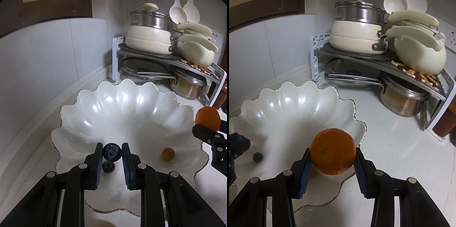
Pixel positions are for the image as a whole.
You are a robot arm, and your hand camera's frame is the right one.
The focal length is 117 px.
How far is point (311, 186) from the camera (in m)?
0.164
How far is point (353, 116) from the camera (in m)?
0.212
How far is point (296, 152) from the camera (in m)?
0.217
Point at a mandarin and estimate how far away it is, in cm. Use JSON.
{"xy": [332, 150], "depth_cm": 9.2}
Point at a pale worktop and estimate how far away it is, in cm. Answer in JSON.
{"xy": [397, 140], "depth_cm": 24.6}
